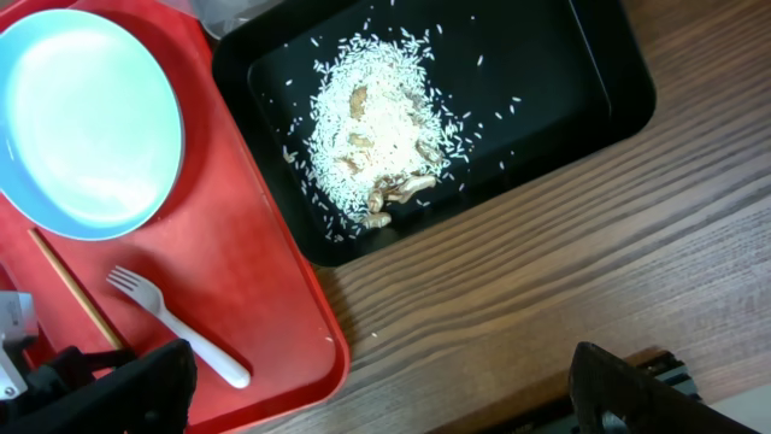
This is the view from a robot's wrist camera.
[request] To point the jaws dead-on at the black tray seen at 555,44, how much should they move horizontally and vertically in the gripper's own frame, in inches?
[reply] right: 5.0in, then up: 2.7in
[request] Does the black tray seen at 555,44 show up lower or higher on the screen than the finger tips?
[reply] higher
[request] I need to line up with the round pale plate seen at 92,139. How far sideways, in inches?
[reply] left: 10.0in
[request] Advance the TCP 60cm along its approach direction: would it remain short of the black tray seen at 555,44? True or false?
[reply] false
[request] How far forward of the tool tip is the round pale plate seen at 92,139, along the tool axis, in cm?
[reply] 26.0cm
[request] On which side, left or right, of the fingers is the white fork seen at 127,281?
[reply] left
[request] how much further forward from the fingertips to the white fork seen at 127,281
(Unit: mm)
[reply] 225mm
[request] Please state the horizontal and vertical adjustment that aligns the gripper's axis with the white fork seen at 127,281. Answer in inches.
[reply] left: 9.3in, then down: 5.2in
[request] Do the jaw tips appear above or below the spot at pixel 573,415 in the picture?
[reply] above
